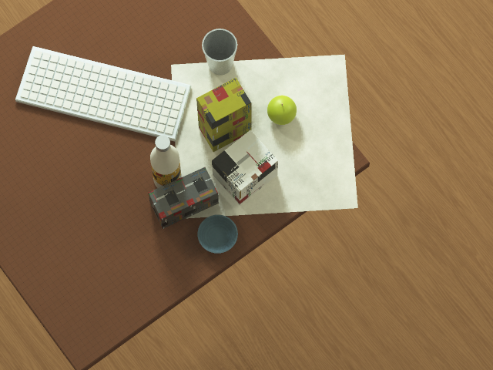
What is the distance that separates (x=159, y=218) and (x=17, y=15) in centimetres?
140.2

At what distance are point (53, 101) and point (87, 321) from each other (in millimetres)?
489

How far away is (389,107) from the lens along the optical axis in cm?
487.7

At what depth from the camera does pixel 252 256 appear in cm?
474.6

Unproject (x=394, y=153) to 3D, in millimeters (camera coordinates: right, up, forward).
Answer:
(399, 84, 4835)

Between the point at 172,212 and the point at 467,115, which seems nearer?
the point at 172,212

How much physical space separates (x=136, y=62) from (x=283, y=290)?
1039 millimetres

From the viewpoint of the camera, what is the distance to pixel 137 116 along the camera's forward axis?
384.1 centimetres

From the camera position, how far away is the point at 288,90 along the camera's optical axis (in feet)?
12.721

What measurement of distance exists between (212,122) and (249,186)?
6.37 inches

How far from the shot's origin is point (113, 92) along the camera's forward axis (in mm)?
3858

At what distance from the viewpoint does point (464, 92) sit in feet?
16.045

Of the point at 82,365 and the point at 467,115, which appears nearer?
the point at 82,365

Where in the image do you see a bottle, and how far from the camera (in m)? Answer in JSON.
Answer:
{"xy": [165, 162], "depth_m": 3.652}

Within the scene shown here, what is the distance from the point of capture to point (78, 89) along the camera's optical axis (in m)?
3.861

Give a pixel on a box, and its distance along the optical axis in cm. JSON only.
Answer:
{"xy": [183, 197], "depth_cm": 372.5}

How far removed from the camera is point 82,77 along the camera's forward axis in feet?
12.696

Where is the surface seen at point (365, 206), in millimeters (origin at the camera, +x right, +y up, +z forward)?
(319, -59, 4788)
